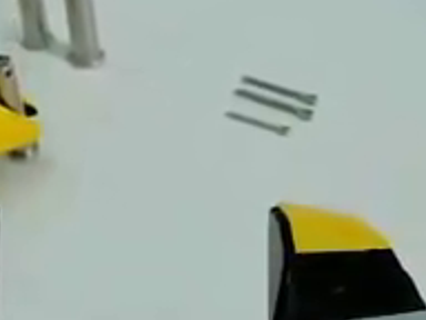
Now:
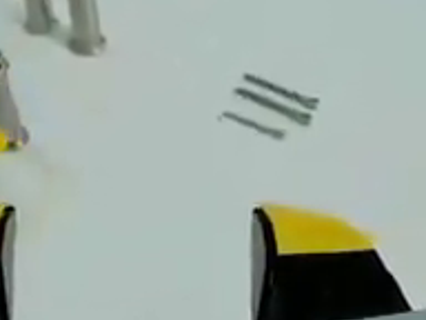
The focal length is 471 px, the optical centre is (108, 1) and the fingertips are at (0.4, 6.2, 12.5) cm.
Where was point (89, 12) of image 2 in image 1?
[88, 25]
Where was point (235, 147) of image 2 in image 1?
[239, 145]
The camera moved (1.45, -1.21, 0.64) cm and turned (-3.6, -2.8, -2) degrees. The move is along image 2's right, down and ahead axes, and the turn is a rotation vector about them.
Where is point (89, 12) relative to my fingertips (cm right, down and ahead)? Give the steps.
In image 1: (88, 25)
Lens distortion: small
With the camera's turn undone = (88, 25) rotated by (3.6, 2.8, 2) degrees = (111, -5)
Parallax in x = 111 - 89 = 22 px
Pixels from centre = 111 - 108 = 3 px
Depth = (focal length * move right - pixels from centre * move ahead) / parallax = (471 * 1.45 - 3 * 0.64) / 22 = (682.95 - 1.92) / 22 = 681.03 / 22 = 31.0 cm
Right of the camera = (x - centre x) * depth / focal length = (89 - 108) * 31.0 / 471 = -1.3 cm
Down from the camera = (y - centre y) * depth / focal length = (12 - 1) * 31.0 / 471 = 0.7 cm
Offset = (right, down, depth) - fingertips = (-1.3, 0.7, 31.0) - (0.4, 6.2, 12.5) = (-1.7, -5.5, 18.5) cm
Is that point where the fingertips would close? no
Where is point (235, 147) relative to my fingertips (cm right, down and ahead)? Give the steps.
In image 1: (239, 145)
Lens distortion: noticeable, but triangulation still works here
With the camera's turn undone = (239, 145) rotated by (3.6, 2.8, 2) degrees = (257, 120)
Parallax in y = 120 - 147 = -27 px
Pixels from centre = 120 - 1 = 119 px
Depth = (focal length * move down - pixels from centre * move ahead) / parallax = (471 * (-1.21) - 119 * 0.64) / (-27) = (-569.91 - 76.16) / (-27) = -646.07 / (-27) = 23.9 cm
Right of the camera ~ 6.8 cm
Down from the camera ~ 7.9 cm
Offset = (right, down, depth) - fingertips = (6.8, 7.9, 23.9) - (0.4, 6.2, 12.5) = (6.4, 1.7, 11.4) cm
Is that point where the fingertips would close? no
